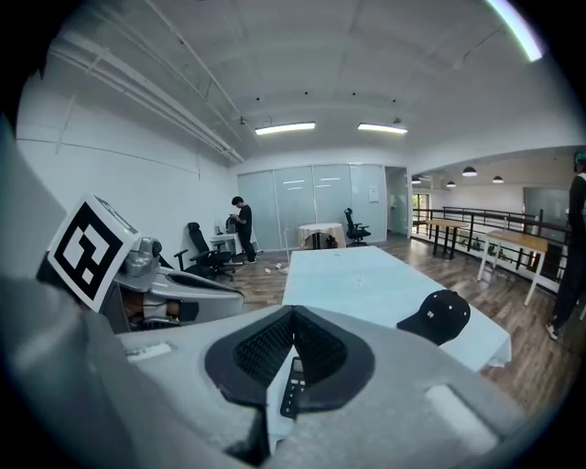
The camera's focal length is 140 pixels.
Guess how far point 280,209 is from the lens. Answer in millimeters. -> Roughly 3766 mm from the viewpoint.
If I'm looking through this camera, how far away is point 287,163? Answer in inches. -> The camera is 139.0 in from point 287,163.
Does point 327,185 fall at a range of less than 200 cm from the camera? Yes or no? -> No
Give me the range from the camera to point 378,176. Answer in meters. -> About 3.533 m from the camera.
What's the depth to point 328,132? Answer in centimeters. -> It's roughly 333.3 cm from the lens.
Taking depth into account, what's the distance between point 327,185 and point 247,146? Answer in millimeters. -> Approximately 2561 mm.
